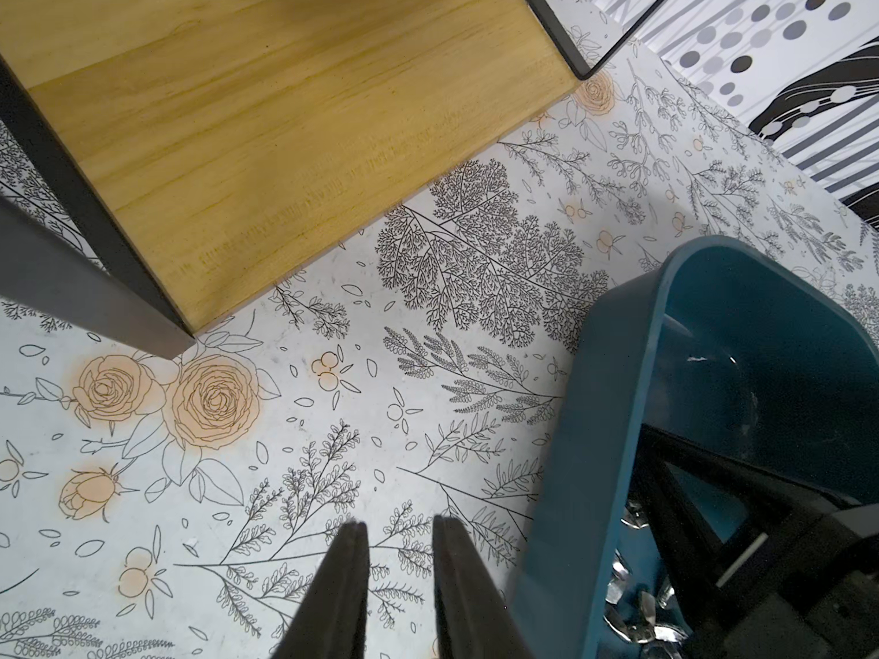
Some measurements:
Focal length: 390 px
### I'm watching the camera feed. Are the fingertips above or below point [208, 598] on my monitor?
above

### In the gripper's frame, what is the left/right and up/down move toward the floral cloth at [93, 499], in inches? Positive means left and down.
4.7, 1.8

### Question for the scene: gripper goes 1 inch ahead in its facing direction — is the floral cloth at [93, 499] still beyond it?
yep

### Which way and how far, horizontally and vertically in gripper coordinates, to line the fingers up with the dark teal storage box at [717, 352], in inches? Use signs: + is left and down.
-8.5, 1.9

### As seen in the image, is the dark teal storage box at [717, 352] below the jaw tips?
nope

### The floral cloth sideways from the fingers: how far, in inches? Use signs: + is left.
4.7

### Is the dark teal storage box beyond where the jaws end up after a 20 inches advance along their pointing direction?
nope

